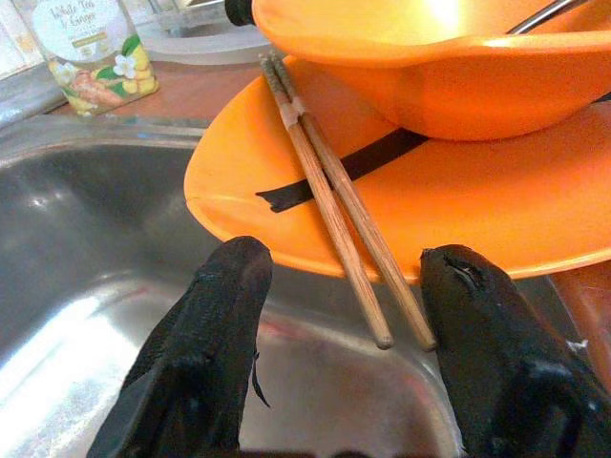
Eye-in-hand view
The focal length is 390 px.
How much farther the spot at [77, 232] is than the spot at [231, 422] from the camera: 226 millimeters.
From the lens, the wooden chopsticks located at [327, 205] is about 125 millimeters away.
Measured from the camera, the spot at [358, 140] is 166 millimeters away.
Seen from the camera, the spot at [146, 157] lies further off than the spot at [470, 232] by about 127 millimeters.
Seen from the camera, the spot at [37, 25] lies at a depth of 266 millimeters.
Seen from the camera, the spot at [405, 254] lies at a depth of 118 millimeters.
